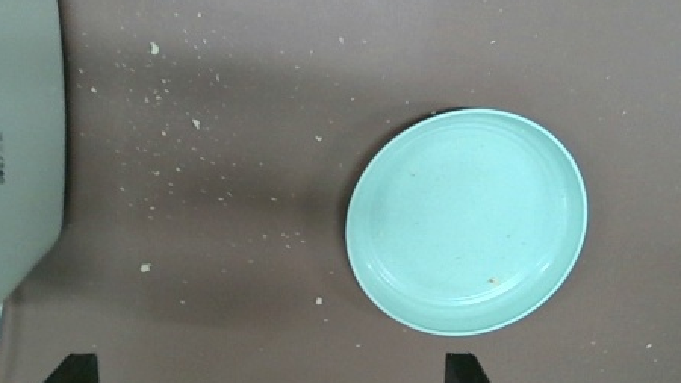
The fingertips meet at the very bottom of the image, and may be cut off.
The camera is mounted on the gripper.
The off-center distance of the mint-green plate at (468, 214) from the gripper centerline is 14.3 cm right.
Relative to the camera, the mint-green plate at (468, 214) sits at a depth of 49.5 cm.
